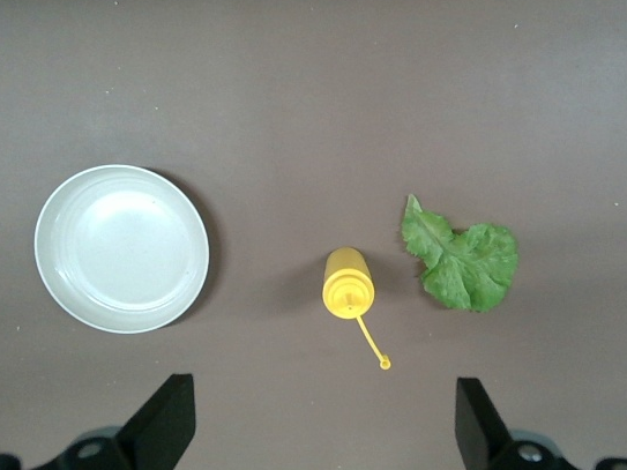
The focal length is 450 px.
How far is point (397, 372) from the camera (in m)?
0.570
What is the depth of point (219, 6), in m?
0.509
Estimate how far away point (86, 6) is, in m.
0.504
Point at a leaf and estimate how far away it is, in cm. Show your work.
Location: (461, 254)
Endpoints: (404, 242), (511, 279)
Size in pixels = sqrt((511 - 404)^2 + (279 - 242)^2) = 113 px
Real size: about 14.2 cm
Depth = focal length * real size / size in pixels = 450 * 14.2 / 113 = 56.5 cm
